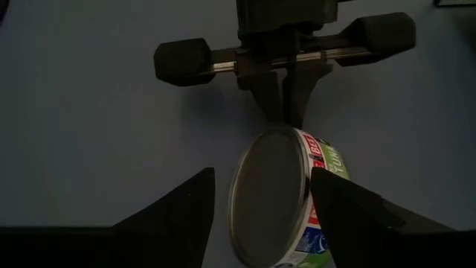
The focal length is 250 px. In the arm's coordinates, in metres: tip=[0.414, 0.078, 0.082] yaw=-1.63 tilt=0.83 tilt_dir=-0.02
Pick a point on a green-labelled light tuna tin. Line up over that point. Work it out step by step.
Green-labelled light tuna tin: pixel (278, 239)
Going straight down, the gripper lands at: (258, 211)
Error right in the image ≈ 0.007 m
Error up in the image ≈ -0.025 m
Image right, in the arm's axes = (cos(yaw), sin(yaw)) = (cos(-1.63), sin(-1.63)) = (-0.059, -0.998)
Image up, in the arm's axes = (-sin(yaw), cos(yaw)) = (0.998, -0.059)
Move = error right × image right + error up × image up = 0.007 × (-0.059, -0.998) + (-0.025) × (0.998, -0.059) = (-0.025, -0.006) m
Target = tip + move = (0.414, 0.078) + (-0.025, -0.006) = (0.389, 0.072) m
Length of the move = √((-0.025)² + (-0.006)²) = 0.026 m
Lined up to begin with (within 0.02 m)? 0.026 ≥ 0.02, so no
